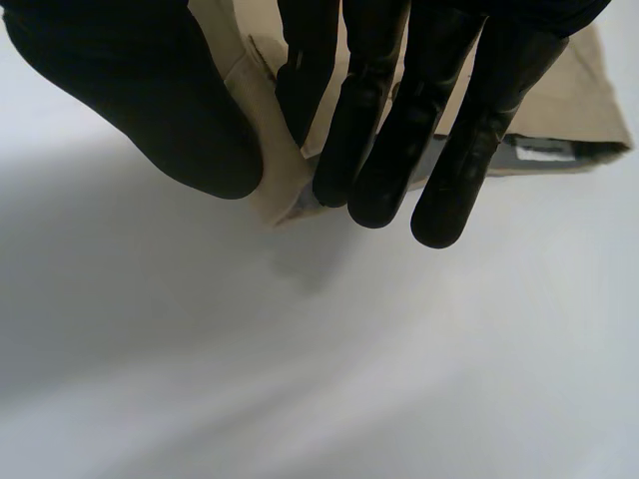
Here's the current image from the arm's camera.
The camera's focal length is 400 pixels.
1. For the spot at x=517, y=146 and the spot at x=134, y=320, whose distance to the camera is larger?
the spot at x=517, y=146
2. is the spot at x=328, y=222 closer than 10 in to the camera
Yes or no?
yes
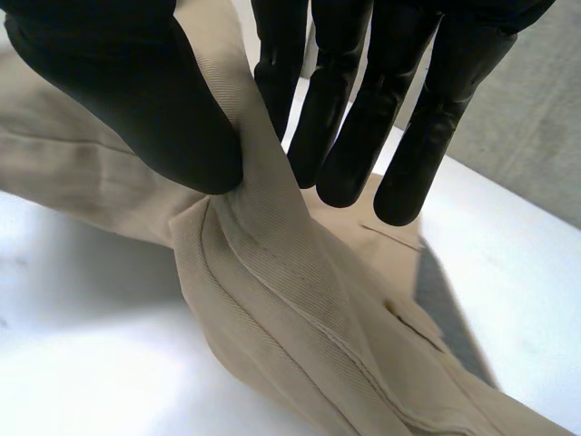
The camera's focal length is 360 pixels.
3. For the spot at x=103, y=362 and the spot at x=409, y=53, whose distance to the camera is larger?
the spot at x=103, y=362
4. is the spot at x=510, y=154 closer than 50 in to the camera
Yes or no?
yes
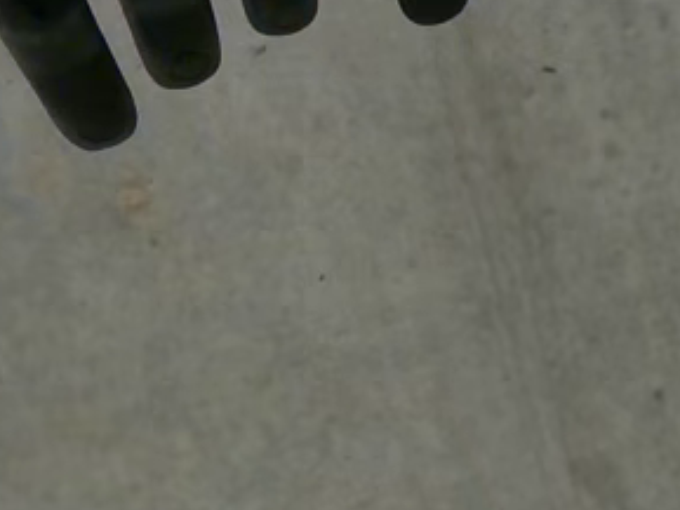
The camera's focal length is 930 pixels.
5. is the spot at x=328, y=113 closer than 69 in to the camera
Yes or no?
yes
